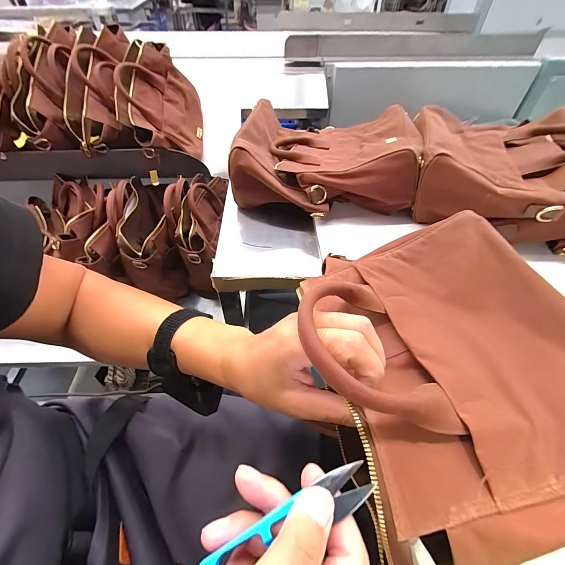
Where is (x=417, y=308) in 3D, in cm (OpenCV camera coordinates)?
(13.1, 2.5, 27.9)

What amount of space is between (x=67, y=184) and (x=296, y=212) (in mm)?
618

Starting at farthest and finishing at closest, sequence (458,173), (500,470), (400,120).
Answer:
1. (400,120)
2. (458,173)
3. (500,470)

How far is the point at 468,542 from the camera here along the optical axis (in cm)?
16.8

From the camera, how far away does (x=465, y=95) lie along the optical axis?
0.963m

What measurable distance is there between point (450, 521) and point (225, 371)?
0.592 feet

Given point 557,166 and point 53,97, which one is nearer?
point 557,166

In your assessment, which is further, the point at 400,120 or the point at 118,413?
the point at 400,120

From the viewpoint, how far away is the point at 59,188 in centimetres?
72.8

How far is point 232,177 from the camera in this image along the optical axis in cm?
47.3

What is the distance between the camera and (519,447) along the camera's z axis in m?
0.192

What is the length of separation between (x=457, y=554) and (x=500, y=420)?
0.087m

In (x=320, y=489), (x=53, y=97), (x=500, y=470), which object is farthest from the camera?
(x=53, y=97)

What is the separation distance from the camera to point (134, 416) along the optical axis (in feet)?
1.224

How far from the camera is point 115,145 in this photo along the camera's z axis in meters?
0.665

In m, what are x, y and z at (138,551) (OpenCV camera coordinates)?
(-0.146, 0.273, 0.292)

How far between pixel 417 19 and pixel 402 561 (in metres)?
1.769

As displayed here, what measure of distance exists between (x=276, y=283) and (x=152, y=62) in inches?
25.40

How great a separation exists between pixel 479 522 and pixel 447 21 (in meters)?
1.823

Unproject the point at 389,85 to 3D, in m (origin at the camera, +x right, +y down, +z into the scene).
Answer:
(0.351, -0.644, 0.946)

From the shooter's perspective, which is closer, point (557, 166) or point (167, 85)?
point (557, 166)

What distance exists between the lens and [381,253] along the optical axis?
325mm

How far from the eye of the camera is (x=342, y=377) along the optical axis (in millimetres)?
171
